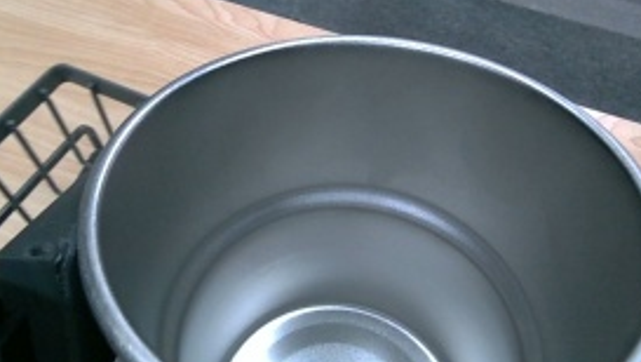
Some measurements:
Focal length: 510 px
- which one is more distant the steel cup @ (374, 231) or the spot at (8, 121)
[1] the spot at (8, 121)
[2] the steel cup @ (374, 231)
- [1]
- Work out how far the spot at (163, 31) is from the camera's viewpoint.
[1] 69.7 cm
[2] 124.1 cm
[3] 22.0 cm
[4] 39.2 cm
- [4]
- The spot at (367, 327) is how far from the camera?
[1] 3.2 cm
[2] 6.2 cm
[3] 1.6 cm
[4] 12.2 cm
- [4]
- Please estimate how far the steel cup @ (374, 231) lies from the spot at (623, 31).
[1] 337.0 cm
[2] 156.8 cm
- [2]
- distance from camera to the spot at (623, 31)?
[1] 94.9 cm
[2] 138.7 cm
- [2]
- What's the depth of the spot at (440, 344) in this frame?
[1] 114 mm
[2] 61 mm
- [1]
